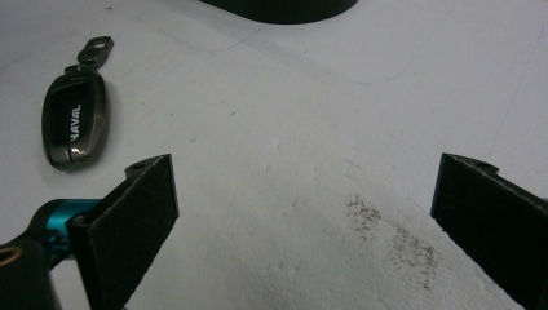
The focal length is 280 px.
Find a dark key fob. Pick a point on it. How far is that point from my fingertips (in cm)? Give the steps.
Where the fingertips would meet: pixel (295, 171), depth ≈ 11.2 cm
Dark key fob: pixel (75, 113), depth ≈ 18.2 cm
Ahead = object depth − fingertip depth = 18.2 − 11.2 = 7.0 cm
Right of the fingertips ≈ -13.8 cm
Down from the fingertips ≈ -3.4 cm
Straight-line distance = √(ahead² + right² + down²) = √(7.0² + (-13.8)² + (-3.4)²) = 15.8 cm
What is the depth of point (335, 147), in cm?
17.4
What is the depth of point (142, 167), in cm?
8.1
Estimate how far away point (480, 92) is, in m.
0.19
